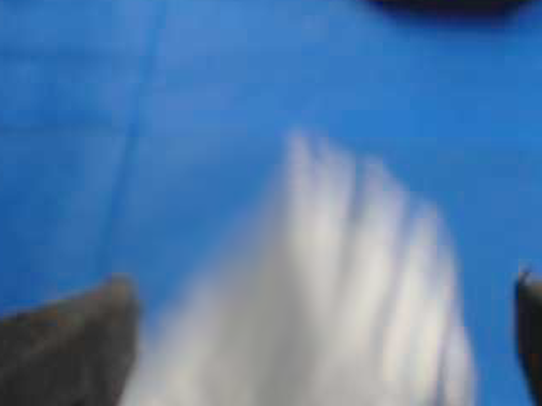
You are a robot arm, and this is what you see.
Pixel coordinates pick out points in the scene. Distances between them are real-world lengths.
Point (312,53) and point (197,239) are 16.5 cm apart.
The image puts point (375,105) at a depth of 67.9 cm.
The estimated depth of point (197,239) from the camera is 61.9 cm.
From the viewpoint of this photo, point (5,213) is 63.9 cm away.
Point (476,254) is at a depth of 59.9 cm.
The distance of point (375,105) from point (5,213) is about 23.4 cm.
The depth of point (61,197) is 64.5 cm.
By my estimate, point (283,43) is 71.7 cm from the camera.
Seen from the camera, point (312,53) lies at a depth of 71.0 cm.
